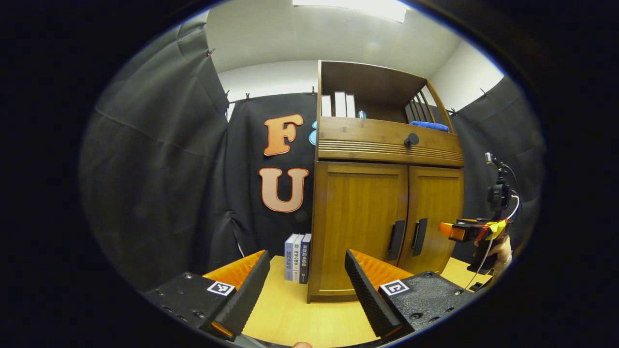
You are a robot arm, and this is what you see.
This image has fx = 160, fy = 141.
the surface at (187,113) compared to the surface at (246,190), nearer: the surface at (187,113)
true distance the surface at (297,102) to the surface at (308,93): 5.7in
distance from camera to the surface at (373,147): 16.9in
the surface at (370,195) vs the surface at (211,250) farther: the surface at (211,250)
